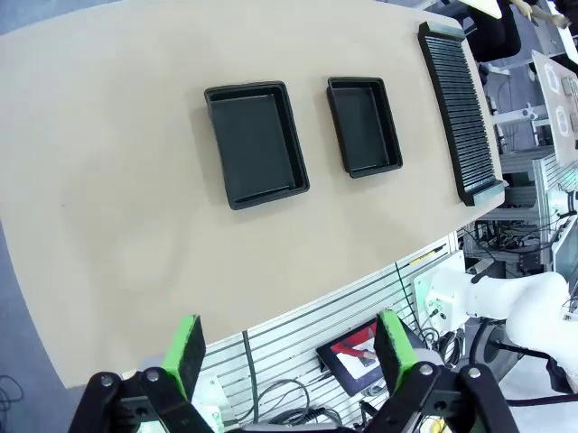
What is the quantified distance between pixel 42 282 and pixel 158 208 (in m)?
0.219

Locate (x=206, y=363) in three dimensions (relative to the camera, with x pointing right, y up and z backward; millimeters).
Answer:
(-176, -302, -622)

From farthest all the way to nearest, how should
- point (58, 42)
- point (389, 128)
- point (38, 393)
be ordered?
point (38, 393)
point (389, 128)
point (58, 42)

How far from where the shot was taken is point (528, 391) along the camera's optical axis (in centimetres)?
214.2

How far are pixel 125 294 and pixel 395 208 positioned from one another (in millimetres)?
533

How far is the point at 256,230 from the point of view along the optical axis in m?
0.526

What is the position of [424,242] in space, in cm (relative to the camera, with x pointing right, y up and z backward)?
(30.8, -5.0, -69.8)

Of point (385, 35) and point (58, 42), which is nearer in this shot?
point (58, 42)

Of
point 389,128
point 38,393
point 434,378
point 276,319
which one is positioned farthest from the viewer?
point 38,393

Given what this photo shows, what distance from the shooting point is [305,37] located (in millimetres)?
556

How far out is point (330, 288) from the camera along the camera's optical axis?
1.933 feet

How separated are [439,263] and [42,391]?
169.0cm

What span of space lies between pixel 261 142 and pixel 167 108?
0.162 m

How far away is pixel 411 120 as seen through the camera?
2.219ft

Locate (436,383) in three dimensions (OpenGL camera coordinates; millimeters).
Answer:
(49, -54, -91)

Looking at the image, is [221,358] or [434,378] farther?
[221,358]

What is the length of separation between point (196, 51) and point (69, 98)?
0.720 ft

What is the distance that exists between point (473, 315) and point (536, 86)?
13.010ft

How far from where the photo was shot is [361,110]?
2.010ft

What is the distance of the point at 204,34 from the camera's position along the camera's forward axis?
0.474 meters

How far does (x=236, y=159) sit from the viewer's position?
506 mm

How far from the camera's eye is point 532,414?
1.991 meters

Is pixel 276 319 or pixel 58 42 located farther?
pixel 276 319
